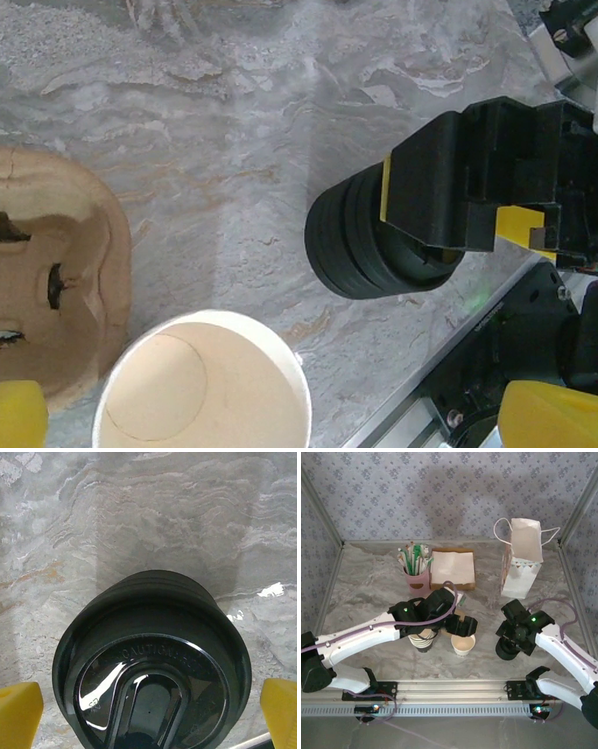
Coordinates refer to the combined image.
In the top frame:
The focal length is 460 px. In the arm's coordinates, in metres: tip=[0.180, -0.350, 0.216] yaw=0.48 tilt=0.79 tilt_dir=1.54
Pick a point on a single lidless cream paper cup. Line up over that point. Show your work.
Single lidless cream paper cup: pixel (202, 421)
Going straight down, the gripper lands at: (126, 363)
Error right in the image ≈ 0.045 m
Error up in the image ≈ -0.035 m
Image right, in the arm's axes = (cos(yaw), sin(yaw)) = (cos(0.48), sin(0.48)) = (0.887, 0.462)
Image up, in the arm's axes = (-sin(yaw), cos(yaw)) = (-0.462, 0.887)
Move = error right × image right + error up × image up = 0.045 × (0.887, 0.462) + (-0.035) × (-0.462, 0.887) = (0.056, -0.010) m
New position = tip + move = (0.180, -0.350) + (0.056, -0.010) = (0.236, -0.360) m
Distance to move = √(0.056² + (-0.010)²) = 0.057 m
Lined up before moving (within 0.02 m)? 0.057 ≥ 0.02, so no
